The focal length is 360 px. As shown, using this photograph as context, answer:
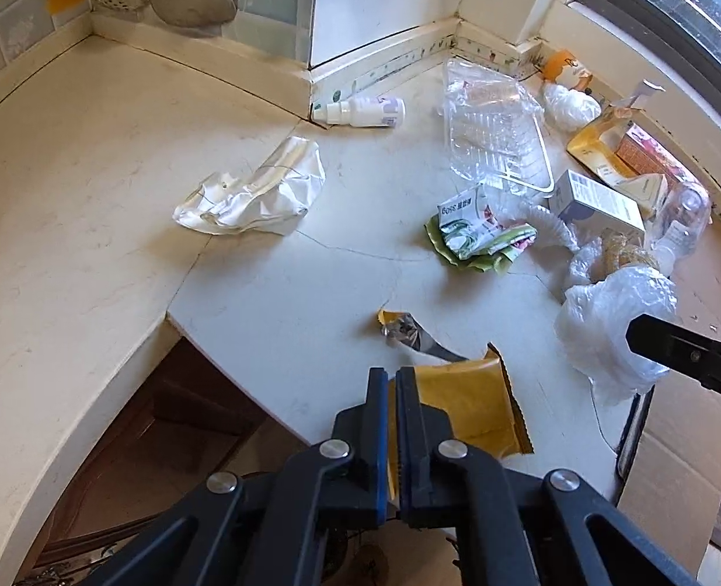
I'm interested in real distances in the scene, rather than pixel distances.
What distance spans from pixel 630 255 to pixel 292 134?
0.939 feet

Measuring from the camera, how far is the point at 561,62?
0.344 m

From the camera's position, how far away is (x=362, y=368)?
197mm

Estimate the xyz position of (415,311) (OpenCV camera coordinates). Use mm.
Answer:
(33, 11, 216)

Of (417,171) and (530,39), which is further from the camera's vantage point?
(530,39)

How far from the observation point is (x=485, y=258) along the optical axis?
220 millimetres

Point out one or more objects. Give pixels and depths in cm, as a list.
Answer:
- limp yellow wrapper (473, 407): 17.0 cm

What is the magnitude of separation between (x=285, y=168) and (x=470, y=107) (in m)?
0.177

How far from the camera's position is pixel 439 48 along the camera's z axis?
364 mm

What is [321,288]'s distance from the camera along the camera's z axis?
0.215 meters

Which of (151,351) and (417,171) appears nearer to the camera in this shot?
(151,351)

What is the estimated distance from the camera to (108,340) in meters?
0.183

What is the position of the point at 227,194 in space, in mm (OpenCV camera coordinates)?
(-83, -60, 206)

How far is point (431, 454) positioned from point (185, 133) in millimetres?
301

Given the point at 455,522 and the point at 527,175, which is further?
the point at 527,175

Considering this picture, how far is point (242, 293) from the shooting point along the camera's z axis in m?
0.207

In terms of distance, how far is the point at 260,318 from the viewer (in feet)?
0.663

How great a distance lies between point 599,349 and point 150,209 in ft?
0.961
